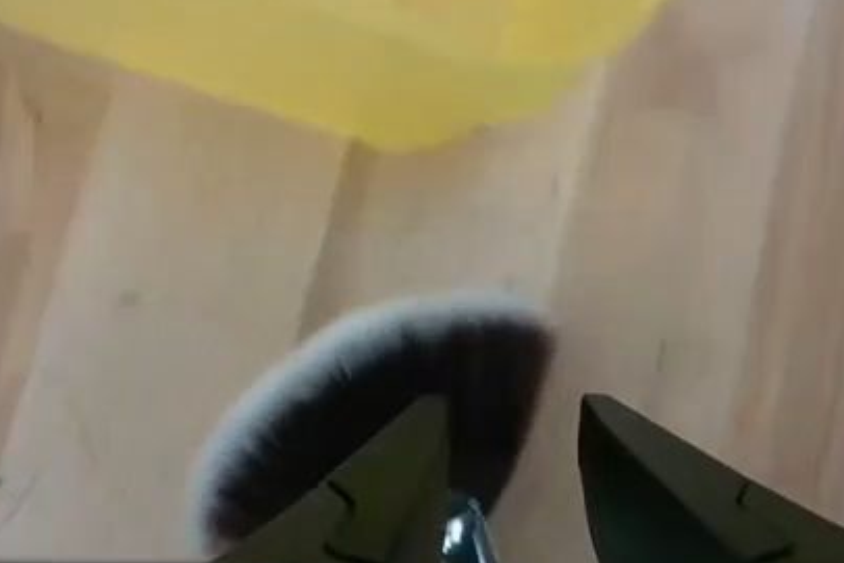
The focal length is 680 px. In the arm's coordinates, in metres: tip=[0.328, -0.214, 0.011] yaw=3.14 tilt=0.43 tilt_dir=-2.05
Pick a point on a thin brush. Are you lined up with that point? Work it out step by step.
Thin brush: pixel (454, 345)
Where the gripper would land: (490, 407)
Offset right in the picture ~ -0.006 m
Offset up in the picture ~ 0.011 m
Picture right, in the arm's axes = (cos(yaw), sin(yaw)) = (cos(3.14), sin(3.14)) = (-1.000, 0.002)
Picture up, in the arm's axes = (-sin(yaw), cos(yaw)) = (-0.002, -1.000)
Move = offset right * picture right + offset up * picture up = -0.006 * (-1.000, 0.002) + 0.011 * (-0.002, -1.000) = (0.006, -0.011) m
Goal = tip + move = (0.328, -0.214) + (0.006, -0.011) = (0.334, -0.225) m
Distance to move = sqrt(0.006**2 + (-0.011)**2) = 0.013 m
Lined up (within 0.02 m)? 0.013 < 0.02, so yes
